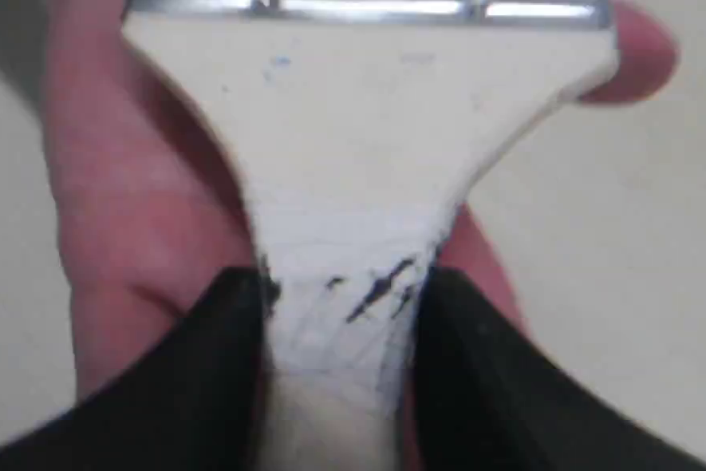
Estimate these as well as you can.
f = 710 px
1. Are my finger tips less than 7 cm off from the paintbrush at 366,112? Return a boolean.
True
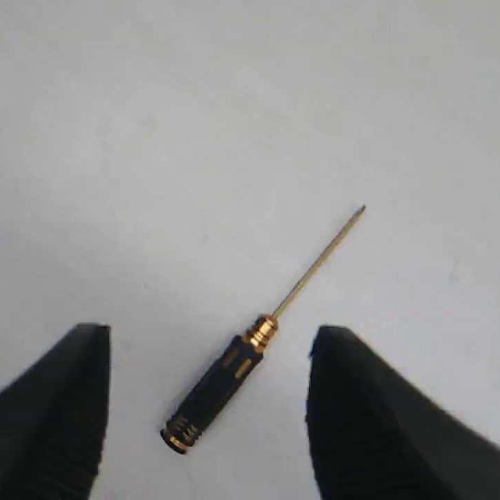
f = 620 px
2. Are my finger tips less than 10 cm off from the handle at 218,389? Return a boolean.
False
